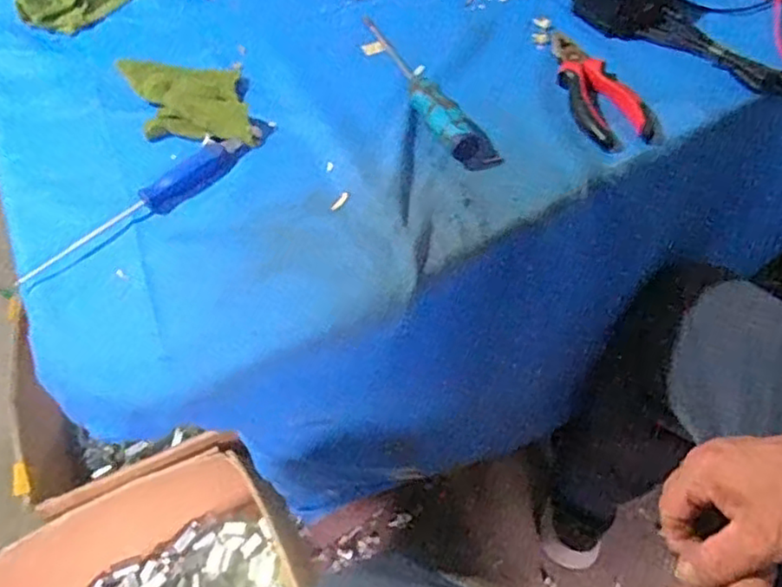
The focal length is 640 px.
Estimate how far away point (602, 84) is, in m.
0.55
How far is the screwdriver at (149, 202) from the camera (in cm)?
50.1
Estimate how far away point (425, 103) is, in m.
0.56
